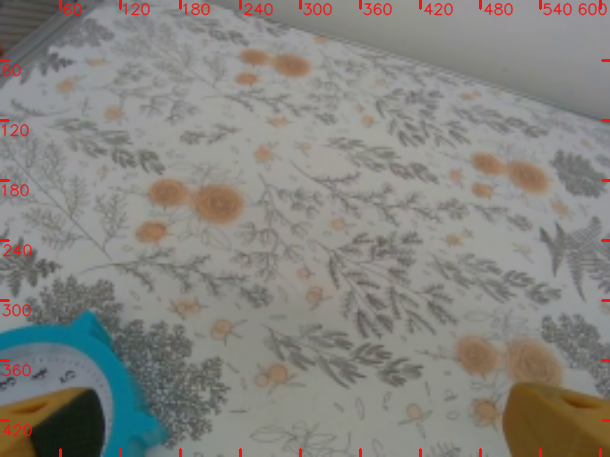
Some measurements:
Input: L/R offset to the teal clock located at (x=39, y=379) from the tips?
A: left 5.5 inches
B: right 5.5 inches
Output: A
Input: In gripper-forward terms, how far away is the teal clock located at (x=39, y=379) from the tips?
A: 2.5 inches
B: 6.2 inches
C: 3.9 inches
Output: C
